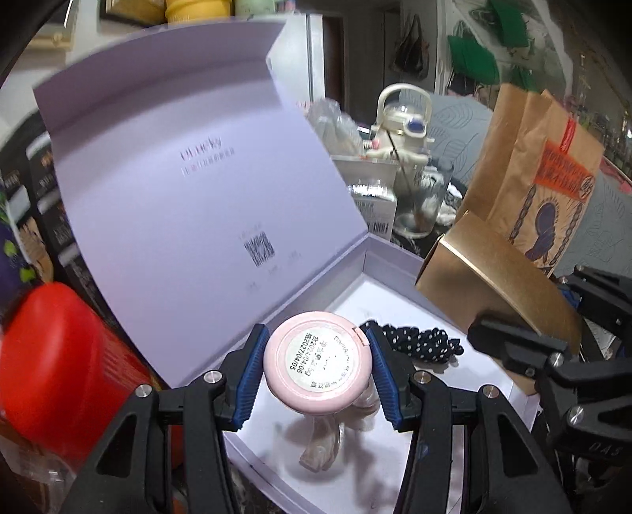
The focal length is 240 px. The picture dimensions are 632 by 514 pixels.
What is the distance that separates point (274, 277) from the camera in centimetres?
17.7

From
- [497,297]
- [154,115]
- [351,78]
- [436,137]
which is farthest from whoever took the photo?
[351,78]

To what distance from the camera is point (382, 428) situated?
158 millimetres

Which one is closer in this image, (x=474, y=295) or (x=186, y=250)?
(x=474, y=295)

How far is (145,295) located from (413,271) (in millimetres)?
226

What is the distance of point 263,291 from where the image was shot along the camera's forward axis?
0.564 ft

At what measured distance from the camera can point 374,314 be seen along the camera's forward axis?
0.772 ft

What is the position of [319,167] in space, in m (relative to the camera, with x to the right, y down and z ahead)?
(0.004, -0.092, 0.208)

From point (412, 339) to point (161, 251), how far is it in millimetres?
203

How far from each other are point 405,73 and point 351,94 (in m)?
1.644

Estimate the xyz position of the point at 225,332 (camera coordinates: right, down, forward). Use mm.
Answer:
(-61, 44, 154)

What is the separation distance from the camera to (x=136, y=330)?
118 millimetres

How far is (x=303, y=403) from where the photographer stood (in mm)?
87

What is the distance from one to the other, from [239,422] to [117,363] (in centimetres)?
9.0

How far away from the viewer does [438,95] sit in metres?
0.537

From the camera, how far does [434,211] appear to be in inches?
12.03

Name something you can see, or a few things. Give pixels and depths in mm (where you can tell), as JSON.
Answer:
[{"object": "upright lid", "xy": [189, 189], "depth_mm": 144}, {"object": "clear plastic hair clip", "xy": [322, 442]}, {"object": "round pink compact", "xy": [318, 360], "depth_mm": 98}, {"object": "polka-dot hair tie", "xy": [418, 342]}, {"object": "open lilac gift box", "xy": [410, 253]}]

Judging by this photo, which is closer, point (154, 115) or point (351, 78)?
point (154, 115)
